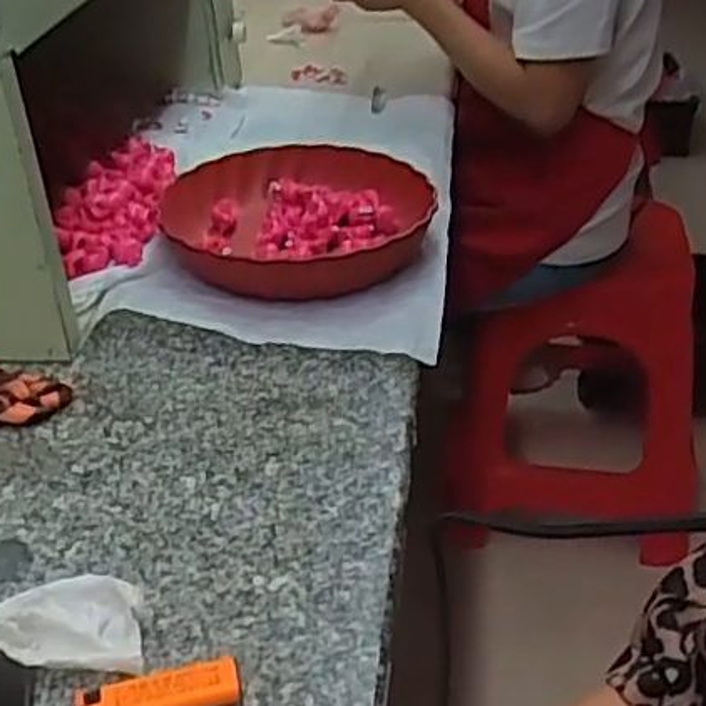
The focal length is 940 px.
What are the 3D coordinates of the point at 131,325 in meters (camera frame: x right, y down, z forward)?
(-0.181, -0.022, 0.769)

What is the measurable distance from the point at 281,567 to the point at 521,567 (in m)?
1.14

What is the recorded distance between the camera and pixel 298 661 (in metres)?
0.49

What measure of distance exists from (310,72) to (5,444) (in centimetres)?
82.9

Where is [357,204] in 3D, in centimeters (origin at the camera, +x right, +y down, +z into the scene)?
(0.4, -13.9, 88.7)

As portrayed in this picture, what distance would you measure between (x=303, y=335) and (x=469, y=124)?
602mm

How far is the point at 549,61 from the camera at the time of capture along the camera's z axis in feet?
3.46

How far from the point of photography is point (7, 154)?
659 mm

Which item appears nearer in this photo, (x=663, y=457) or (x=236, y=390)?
(x=236, y=390)

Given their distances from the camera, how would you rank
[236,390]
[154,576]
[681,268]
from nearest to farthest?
[154,576], [236,390], [681,268]

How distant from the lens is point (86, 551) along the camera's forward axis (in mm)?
567

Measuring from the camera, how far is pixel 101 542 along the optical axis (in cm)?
57.3

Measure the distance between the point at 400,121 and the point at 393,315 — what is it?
1.665 ft

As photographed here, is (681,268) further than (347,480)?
Yes

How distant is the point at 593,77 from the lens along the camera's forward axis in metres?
1.10

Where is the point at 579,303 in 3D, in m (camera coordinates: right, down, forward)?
(0.338, -0.073, 1.397)

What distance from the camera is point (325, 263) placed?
30.03 inches

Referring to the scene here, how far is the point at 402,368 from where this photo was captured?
71.7cm

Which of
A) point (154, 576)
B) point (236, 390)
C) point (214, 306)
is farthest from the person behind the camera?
point (214, 306)

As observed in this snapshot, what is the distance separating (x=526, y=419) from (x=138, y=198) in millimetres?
1142

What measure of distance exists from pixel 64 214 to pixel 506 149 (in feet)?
1.95

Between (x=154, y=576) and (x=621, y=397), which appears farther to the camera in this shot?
(x=621, y=397)

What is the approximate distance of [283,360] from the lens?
0.73 m
